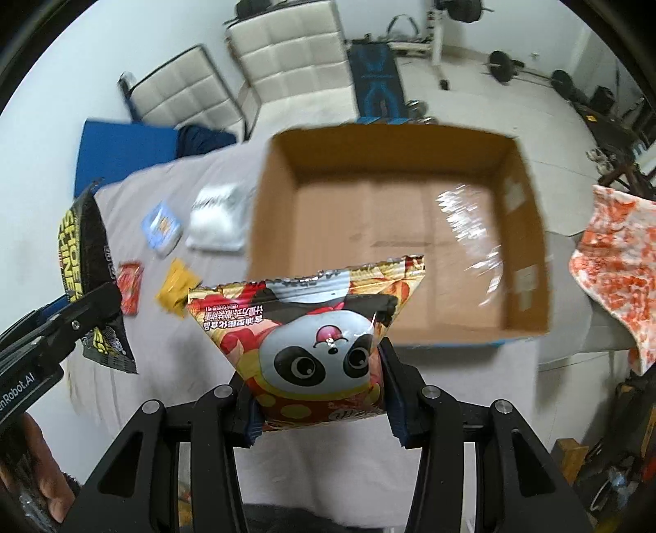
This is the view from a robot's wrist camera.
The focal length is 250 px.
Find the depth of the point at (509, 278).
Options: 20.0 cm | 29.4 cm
29.4 cm
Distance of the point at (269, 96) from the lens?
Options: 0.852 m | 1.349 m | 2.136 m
0.852 m
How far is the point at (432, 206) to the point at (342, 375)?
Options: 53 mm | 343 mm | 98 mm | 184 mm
343 mm
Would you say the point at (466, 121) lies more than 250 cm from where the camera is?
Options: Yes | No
No
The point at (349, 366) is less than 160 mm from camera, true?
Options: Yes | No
Yes
